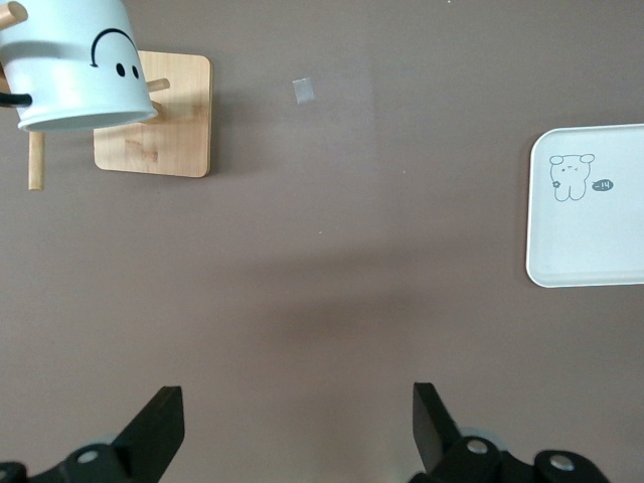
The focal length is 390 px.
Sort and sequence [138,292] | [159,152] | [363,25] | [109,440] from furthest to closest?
1. [109,440]
2. [138,292]
3. [159,152]
4. [363,25]

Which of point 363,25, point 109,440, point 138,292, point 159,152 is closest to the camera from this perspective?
point 363,25

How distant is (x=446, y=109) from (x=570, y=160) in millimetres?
184

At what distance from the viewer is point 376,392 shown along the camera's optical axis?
60.5cm

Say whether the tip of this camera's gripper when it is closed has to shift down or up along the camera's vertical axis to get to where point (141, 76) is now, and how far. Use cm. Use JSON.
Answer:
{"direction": "up", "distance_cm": 19.3}

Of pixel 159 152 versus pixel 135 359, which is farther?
pixel 135 359

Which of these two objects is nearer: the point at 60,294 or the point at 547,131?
the point at 547,131

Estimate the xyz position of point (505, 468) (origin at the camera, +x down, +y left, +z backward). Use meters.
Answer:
(0.057, -0.046, -0.099)

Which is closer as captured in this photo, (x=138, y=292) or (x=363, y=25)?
(x=363, y=25)

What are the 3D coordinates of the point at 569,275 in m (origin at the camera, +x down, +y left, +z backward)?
(0.042, -0.349, -0.555)

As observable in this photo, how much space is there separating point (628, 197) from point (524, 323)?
0.223 metres

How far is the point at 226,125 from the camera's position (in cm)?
53.7

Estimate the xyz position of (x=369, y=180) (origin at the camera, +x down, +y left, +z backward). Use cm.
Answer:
(-9.1, -6.2, -54.4)

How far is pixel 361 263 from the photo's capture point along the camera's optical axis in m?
0.566

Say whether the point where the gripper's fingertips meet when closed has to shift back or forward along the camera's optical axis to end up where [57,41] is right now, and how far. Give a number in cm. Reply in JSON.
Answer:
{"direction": "forward", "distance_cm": 8.6}

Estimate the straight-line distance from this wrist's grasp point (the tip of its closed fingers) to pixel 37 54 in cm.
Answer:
27.0

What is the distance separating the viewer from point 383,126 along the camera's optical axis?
529 millimetres

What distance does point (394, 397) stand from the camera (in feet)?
1.985

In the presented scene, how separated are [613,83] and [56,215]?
2.610 ft

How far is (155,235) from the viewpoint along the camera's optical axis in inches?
22.50

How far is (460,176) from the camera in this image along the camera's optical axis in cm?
53.8

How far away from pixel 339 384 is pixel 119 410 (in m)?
0.362

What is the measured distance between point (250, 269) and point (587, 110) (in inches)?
20.11

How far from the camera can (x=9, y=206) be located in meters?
0.573

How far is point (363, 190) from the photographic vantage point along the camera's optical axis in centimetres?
54.7

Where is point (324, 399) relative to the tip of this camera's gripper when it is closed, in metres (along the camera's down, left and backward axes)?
(0.180, -0.009, -0.447)

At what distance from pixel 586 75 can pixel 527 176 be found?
0.145 meters
